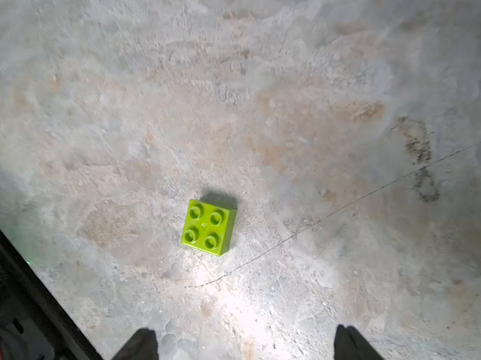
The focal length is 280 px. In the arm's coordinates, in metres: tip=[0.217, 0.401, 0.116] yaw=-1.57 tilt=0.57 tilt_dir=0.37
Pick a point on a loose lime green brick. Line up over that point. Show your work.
Loose lime green brick: at (209, 226)
Where the gripper would land: (275, 270)
Error right in the image ≈ -0.045 m
Error up in the image ≈ 0.030 m
Image right, in the arm's axes = (cos(yaw), sin(yaw)) = (cos(-1.57), sin(-1.57)) = (0.001, -1.000)
Image up, in the arm's axes = (-sin(yaw), cos(yaw)) = (1.000, 0.001)
Move = error right × image right + error up × image up = -0.045 × (0.001, -1.000) + 0.030 × (1.000, 0.001) = (0.030, 0.045) m
Goal = tip + move = (0.217, 0.401) + (0.030, 0.045) = (0.247, 0.446) m
Distance to move = √(0.030² + 0.045²) = 0.054 m
Lined up already (within 0.02 m)? 0.054 ≥ 0.02, so no
